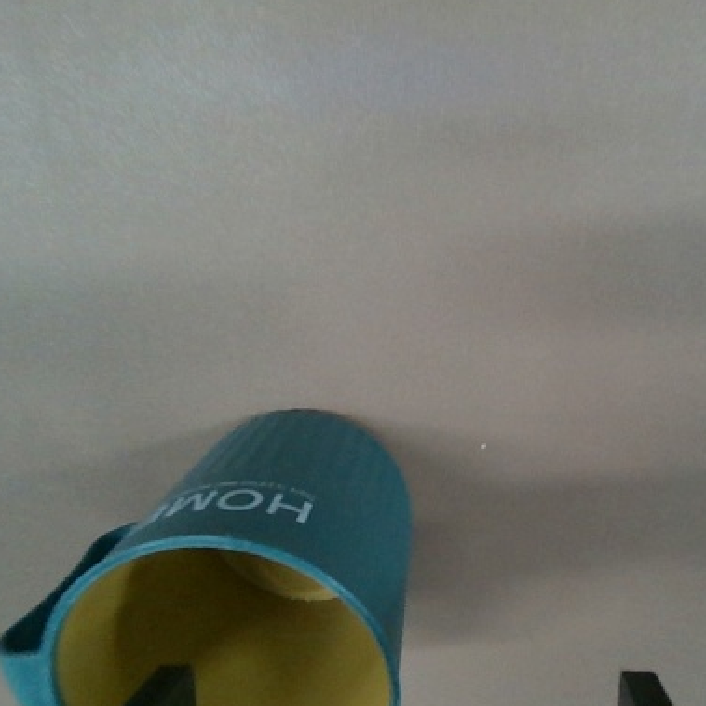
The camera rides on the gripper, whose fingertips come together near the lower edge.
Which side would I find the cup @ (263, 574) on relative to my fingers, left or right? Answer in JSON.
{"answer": "left"}
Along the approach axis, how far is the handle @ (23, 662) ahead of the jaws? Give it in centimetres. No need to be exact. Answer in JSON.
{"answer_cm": 2}
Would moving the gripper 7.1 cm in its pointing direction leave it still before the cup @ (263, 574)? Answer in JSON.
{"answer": true}
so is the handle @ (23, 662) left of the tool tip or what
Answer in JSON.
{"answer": true}
